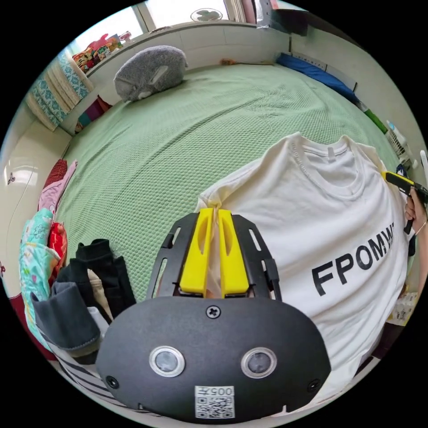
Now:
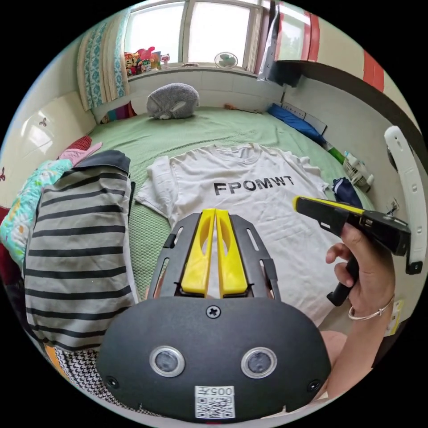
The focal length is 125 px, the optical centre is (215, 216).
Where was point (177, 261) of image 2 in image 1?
moved
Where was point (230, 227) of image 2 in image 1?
moved
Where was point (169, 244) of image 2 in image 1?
on the gripper
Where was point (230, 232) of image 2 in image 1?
moved
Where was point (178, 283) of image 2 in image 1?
on the gripper
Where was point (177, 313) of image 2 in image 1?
on the gripper
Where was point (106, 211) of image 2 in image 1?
out of view
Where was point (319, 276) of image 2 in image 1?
out of view
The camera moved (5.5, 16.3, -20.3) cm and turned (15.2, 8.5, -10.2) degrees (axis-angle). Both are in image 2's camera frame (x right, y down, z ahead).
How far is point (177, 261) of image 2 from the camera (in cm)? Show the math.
Match in image 1: it moved, so can't triangulate
Depth ≈ 7.4 cm
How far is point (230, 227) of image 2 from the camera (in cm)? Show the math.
Match in image 1: it moved, so can't triangulate
Depth ≈ 10.0 cm
